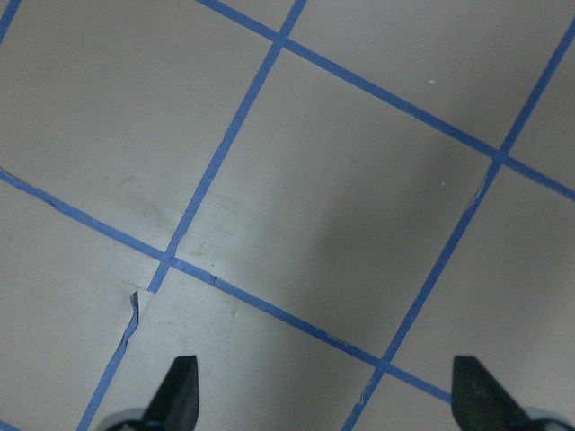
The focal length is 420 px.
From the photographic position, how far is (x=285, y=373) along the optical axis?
440 mm

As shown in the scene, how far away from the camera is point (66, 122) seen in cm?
41.6

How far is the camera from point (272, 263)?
42.9 centimetres

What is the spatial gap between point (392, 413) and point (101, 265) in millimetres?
345

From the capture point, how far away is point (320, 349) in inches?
17.24

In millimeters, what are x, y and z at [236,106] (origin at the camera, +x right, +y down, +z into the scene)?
(-54, -108, 414)

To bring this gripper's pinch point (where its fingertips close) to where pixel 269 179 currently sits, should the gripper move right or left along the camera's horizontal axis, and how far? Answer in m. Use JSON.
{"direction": "left", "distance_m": 0.034}

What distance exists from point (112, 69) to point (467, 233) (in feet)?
1.287

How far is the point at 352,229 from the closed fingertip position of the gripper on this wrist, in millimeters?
273

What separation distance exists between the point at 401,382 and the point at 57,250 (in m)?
0.385

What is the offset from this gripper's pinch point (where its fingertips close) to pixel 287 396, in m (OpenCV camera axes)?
(-0.016, 0.135, 0.283)

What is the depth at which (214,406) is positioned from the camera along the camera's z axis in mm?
445

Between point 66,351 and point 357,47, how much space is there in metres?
0.434

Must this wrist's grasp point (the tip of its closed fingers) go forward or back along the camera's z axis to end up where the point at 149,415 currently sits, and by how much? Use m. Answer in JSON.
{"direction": "back", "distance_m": 0.049}

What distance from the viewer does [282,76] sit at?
1.348 feet

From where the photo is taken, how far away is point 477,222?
0.424m

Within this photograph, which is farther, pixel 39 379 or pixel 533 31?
pixel 39 379

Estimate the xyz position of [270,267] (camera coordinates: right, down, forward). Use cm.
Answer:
(-2.1, 5.4, 43.0)

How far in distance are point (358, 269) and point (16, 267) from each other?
355mm

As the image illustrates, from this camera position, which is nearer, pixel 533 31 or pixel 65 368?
pixel 533 31

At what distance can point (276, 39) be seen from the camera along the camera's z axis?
1.341 ft

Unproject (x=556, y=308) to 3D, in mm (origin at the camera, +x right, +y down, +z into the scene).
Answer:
(277, 98, 432)

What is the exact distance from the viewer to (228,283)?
431mm

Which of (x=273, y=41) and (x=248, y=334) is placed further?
(x=248, y=334)

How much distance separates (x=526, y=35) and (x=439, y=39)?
85mm
